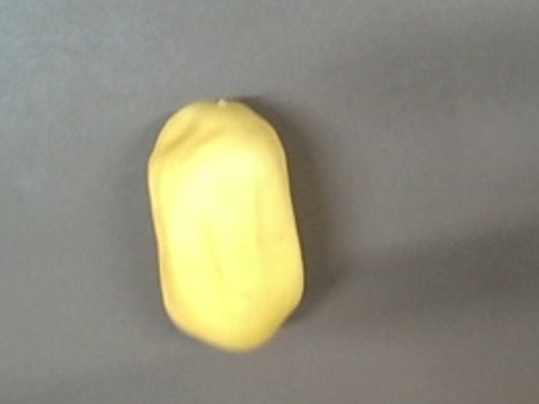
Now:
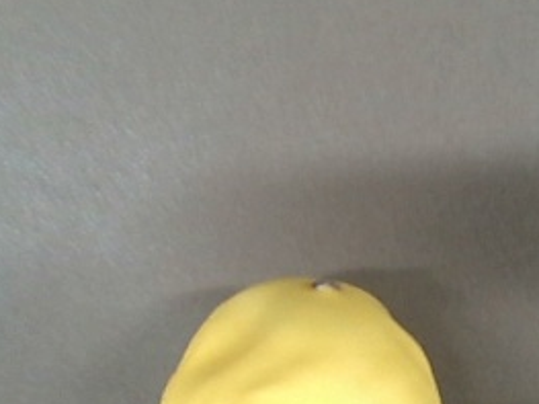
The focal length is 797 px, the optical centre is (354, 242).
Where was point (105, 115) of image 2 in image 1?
[95, 5]
